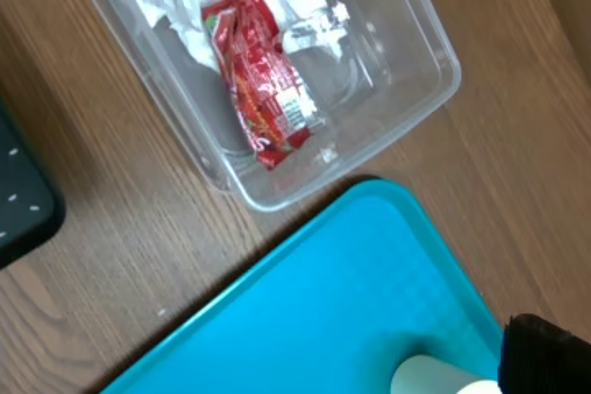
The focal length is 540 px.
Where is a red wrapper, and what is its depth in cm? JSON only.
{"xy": [274, 105], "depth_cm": 41.2}
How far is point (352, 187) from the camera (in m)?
0.455
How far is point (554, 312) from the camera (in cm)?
53.1
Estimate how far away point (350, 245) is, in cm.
46.3
